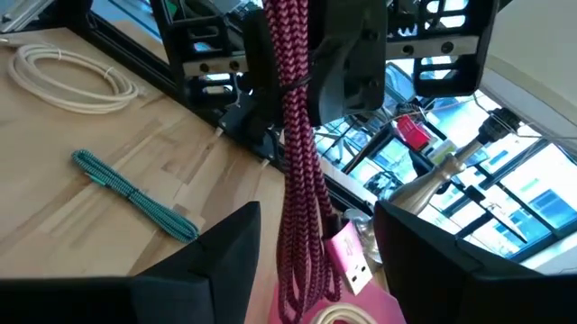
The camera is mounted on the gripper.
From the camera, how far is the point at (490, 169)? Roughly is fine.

3.60 m

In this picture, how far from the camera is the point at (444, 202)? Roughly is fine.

3.84 m

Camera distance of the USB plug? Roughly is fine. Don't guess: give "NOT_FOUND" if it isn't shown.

0.12 m

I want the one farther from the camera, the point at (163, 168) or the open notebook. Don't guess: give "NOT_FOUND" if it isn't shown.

NOT_FOUND

